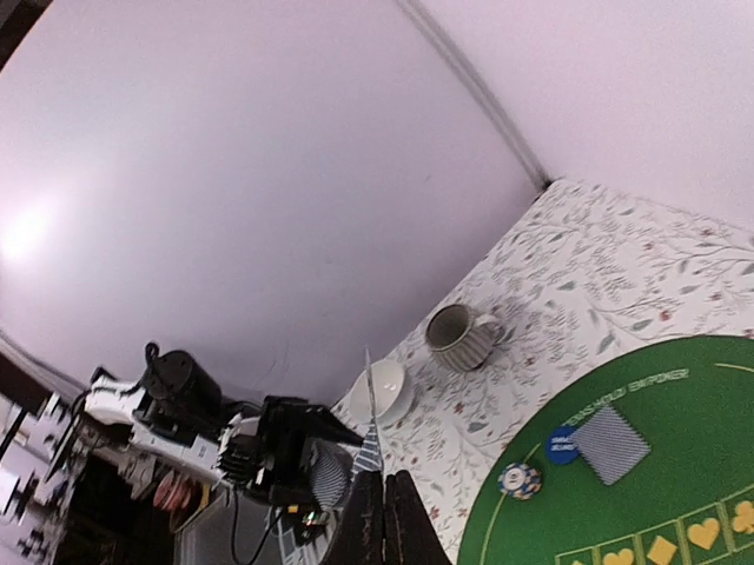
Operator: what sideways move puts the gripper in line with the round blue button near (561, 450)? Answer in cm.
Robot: I'd say 21.2 centimeters to the right.
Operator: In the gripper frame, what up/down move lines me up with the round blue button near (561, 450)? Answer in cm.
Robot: You'd move 26.7 centimeters down.
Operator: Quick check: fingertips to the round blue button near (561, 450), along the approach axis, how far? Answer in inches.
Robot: Around 8.8 inches forward.
